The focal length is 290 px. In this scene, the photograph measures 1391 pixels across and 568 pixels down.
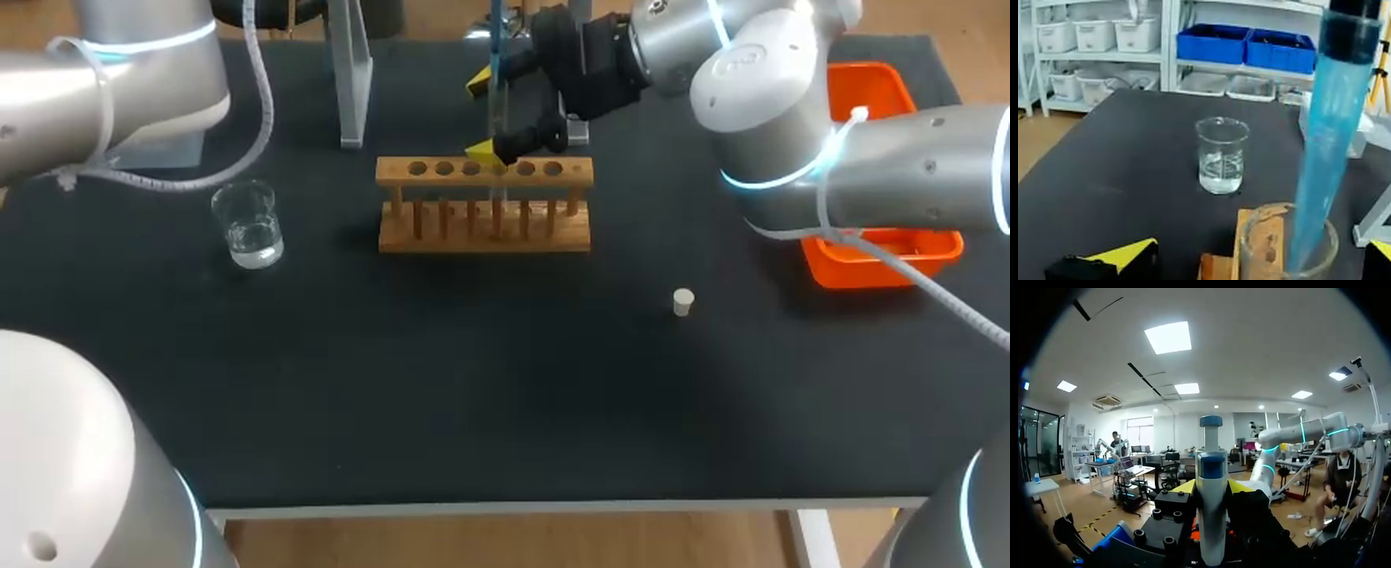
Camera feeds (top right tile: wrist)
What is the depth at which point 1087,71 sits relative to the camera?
2.159 m

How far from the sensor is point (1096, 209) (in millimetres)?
343

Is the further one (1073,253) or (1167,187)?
(1167,187)

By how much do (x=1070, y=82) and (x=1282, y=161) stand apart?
6.815ft

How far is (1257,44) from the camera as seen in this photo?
156.4 centimetres

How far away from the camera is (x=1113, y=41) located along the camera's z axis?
6.430ft

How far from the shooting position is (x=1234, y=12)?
2073 mm

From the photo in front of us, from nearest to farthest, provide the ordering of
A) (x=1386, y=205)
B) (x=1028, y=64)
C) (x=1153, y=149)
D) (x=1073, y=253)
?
(x=1386, y=205)
(x=1073, y=253)
(x=1153, y=149)
(x=1028, y=64)

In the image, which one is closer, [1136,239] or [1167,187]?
[1136,239]

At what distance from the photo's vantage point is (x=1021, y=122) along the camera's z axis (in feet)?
7.089

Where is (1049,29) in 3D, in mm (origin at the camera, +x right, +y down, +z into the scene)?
(-1187, -796, 1814)

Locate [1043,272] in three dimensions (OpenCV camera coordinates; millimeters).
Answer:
(-183, 138, 254)

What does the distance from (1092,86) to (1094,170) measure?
1766 mm

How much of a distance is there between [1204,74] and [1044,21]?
1612 millimetres

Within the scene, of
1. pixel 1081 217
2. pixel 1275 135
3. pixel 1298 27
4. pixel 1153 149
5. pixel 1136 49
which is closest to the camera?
pixel 1081 217

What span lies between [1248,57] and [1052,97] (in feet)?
5.696

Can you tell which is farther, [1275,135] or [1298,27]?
[1298,27]

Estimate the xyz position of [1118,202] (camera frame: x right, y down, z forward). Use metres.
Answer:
(-0.113, 0.079, 0.356)

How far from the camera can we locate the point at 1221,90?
1971mm

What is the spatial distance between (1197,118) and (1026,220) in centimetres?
36.6

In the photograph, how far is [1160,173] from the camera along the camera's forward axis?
413mm

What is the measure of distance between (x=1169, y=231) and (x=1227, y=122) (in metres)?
0.159

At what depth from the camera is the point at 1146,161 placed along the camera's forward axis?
17.14 inches
